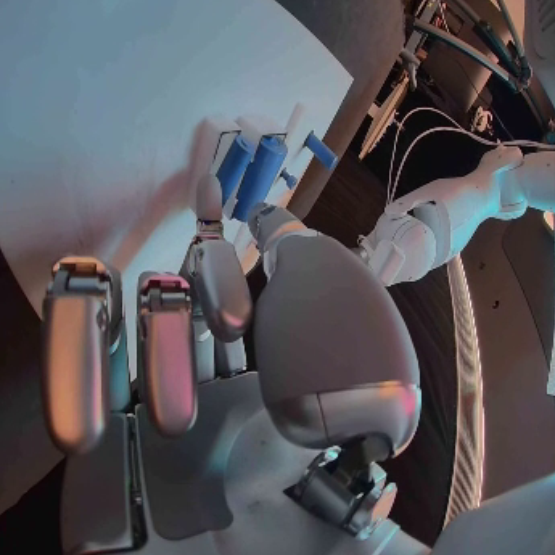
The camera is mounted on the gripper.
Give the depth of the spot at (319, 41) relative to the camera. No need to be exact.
About 5 inches from the camera.

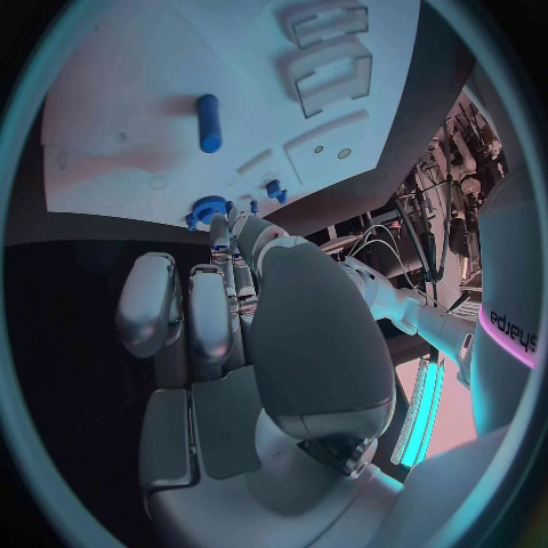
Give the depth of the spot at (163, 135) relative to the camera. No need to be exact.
About 4 inches from the camera.

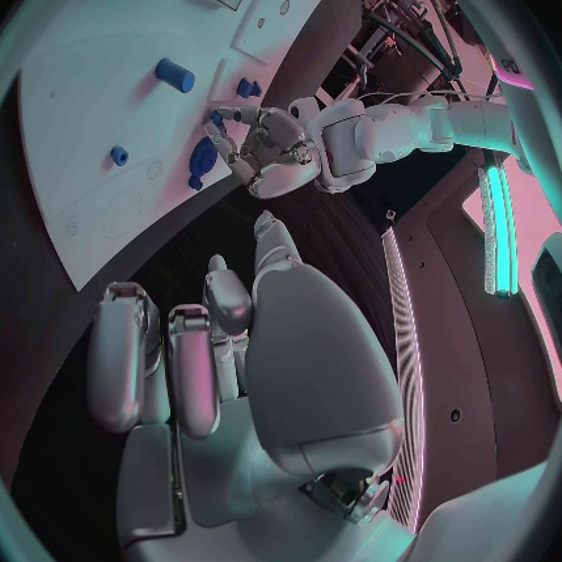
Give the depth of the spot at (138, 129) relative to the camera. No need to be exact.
About 5 inches from the camera.

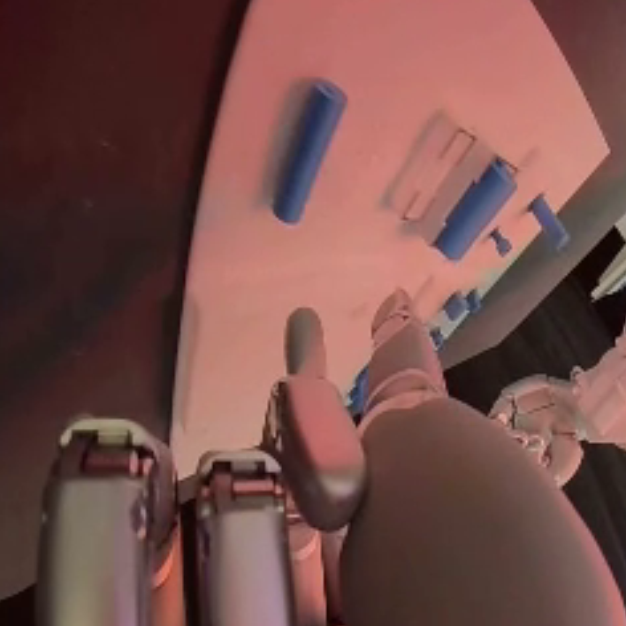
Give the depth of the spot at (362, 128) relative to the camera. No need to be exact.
About 6 inches from the camera.

